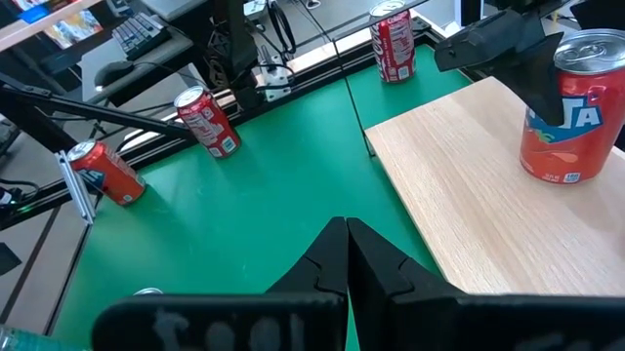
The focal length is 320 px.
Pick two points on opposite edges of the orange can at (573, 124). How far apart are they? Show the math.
Real size ≈ 12.6 cm
Endpoints: (565, 183), (587, 31)
Apparent size = √((587 - 565)² + (183 - 31)²) = 154 px
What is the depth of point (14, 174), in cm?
273.7
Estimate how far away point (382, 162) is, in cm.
39.0
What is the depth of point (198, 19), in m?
0.94
